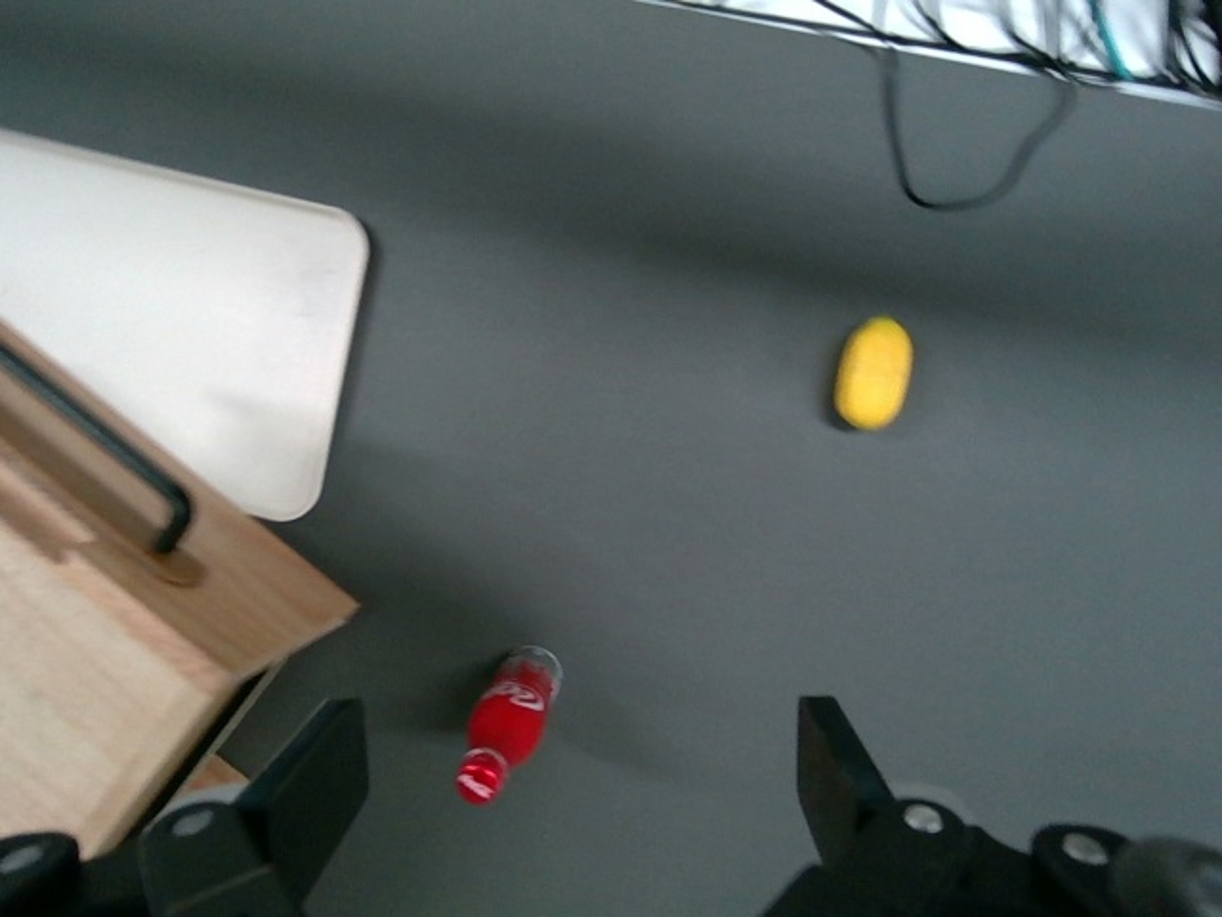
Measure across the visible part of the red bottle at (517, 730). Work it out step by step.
Physical span ~ 5.2 cm
Opposite edges: (477, 710), (540, 742)
Span in pixels = sqrt((540 - 477)**2 + (742 - 710)**2) = 71 px
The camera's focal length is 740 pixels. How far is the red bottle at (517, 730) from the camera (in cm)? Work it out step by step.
Distance from the camera = focal length * physical span / span in pixels = 740 * 5.2 / 71 = 54.2 cm
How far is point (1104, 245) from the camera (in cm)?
59.7
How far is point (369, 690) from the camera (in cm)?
64.7
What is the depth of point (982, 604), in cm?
62.2
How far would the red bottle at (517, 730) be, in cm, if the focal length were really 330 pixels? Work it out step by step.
Distance from the camera = focal length * physical span / span in pixels = 330 * 5.2 / 71 = 24.2 cm
